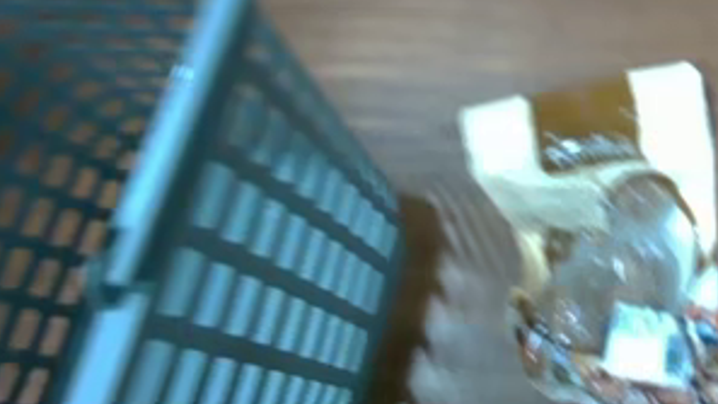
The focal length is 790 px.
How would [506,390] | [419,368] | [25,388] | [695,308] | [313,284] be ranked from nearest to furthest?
[313,284], [695,308], [506,390], [419,368], [25,388]

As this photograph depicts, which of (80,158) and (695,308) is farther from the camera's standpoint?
(80,158)

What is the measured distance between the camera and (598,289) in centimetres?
44.8

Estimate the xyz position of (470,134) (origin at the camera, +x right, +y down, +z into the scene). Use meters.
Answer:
(0.072, -0.043, 0.500)

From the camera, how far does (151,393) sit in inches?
12.22

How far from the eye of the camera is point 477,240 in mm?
526

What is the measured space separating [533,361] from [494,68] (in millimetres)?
228

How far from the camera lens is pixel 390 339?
53.0 cm

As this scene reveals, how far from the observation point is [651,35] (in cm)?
52.0

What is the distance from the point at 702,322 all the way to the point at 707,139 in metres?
0.12

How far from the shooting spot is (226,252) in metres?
0.34

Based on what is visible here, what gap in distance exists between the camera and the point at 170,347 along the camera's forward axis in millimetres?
316

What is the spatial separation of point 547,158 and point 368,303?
0.461 ft

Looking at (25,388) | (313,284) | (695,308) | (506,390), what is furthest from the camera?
(25,388)

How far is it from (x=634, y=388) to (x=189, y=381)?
0.24 meters

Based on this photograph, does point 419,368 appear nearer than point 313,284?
No

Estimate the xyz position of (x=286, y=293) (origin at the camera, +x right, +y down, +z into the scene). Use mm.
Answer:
(-33, 44, 388)

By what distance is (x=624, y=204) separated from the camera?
1.499ft

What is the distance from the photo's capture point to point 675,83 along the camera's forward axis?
0.48 metres

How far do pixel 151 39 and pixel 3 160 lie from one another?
0.14m

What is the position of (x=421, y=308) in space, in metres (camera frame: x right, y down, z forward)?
(0.044, 0.071, 0.528)

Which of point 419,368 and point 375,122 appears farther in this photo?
point 375,122

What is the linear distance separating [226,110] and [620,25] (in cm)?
34.2
